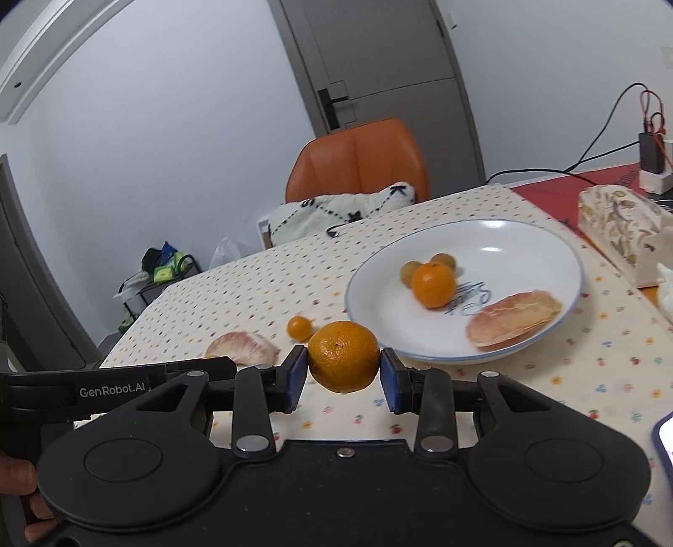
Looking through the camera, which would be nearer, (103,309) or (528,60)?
(528,60)

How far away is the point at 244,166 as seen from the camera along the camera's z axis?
1.684m

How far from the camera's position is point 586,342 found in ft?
0.596

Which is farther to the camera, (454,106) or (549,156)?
(454,106)

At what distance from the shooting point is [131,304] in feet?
6.323

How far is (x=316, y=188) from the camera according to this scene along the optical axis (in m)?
1.010

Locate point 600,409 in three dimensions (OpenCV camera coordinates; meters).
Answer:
(0.159, 0.082, 0.135)

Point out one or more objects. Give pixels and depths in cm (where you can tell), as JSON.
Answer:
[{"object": "mandarin", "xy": [433, 283], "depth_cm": 26.2}, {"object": "white plate", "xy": [525, 244], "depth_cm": 27.5}, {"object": "patterned tissue box", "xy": [618, 229]}, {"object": "pomelo segment", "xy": [511, 317], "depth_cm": 20.1}]

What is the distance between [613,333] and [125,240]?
8.144 feet

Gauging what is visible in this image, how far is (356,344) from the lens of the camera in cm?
12.4

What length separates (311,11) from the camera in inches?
49.24

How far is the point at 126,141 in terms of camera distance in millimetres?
1548

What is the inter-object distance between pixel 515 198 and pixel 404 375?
0.454m

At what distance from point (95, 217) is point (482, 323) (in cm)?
255.5

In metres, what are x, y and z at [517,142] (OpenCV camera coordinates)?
(0.777, -0.614, 1.178)

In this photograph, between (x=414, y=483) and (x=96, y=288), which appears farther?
(x=96, y=288)

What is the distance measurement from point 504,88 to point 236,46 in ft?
4.697

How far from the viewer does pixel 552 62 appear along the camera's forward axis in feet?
2.233
